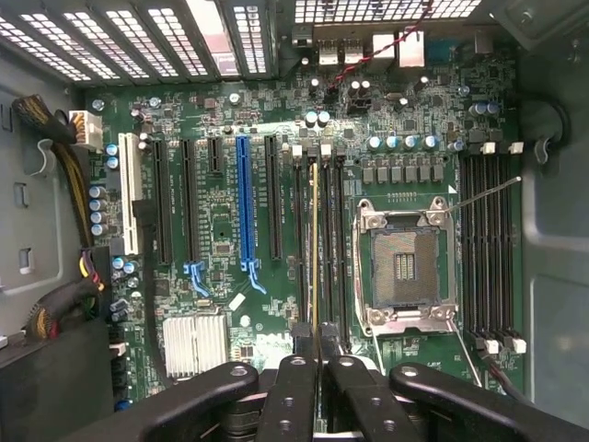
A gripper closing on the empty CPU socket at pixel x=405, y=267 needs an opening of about 49 millimetres.
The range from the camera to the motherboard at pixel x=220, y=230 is 269 millimetres.
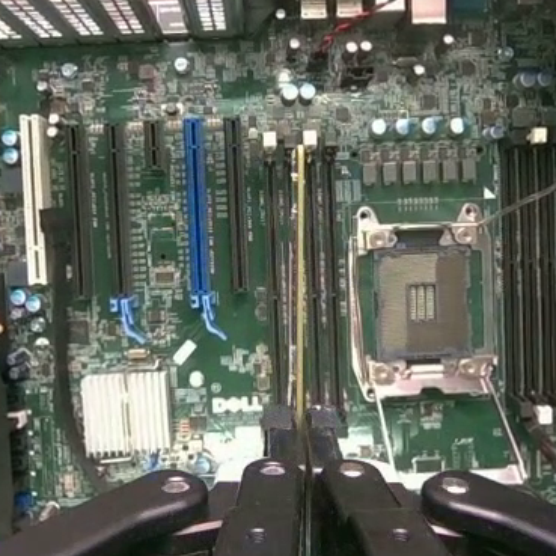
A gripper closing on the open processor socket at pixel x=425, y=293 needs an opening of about 77 millimetres.
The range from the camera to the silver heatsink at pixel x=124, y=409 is 308 millimetres.
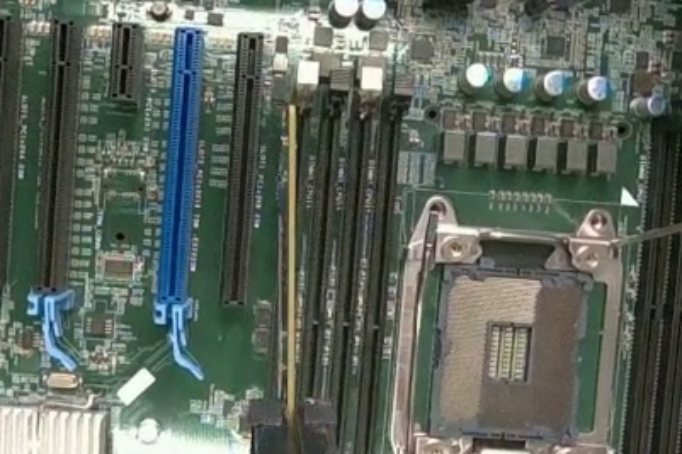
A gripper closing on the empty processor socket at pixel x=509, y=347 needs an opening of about 48 millimetres.
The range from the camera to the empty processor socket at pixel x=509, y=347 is 229 millimetres.
